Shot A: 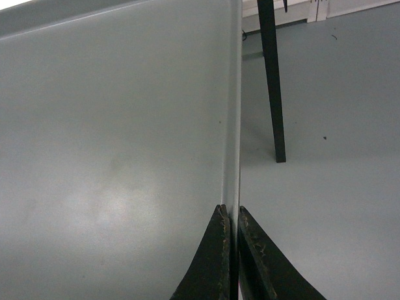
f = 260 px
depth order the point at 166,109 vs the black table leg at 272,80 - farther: black table leg at 272,80
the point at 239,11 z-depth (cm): 14.1
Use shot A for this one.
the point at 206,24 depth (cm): 15.2
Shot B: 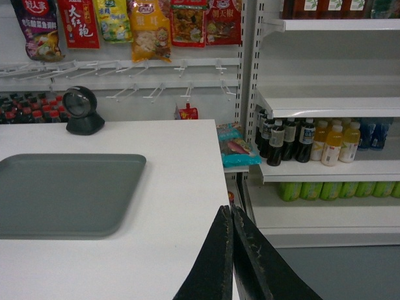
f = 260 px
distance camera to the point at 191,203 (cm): 49.3
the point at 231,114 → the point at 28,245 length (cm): 105.2
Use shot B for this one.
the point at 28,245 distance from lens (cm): 41.2
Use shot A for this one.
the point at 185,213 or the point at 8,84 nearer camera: point at 185,213
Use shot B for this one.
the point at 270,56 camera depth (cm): 117.9
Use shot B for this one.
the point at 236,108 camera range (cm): 130.0
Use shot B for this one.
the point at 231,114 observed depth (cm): 131.3
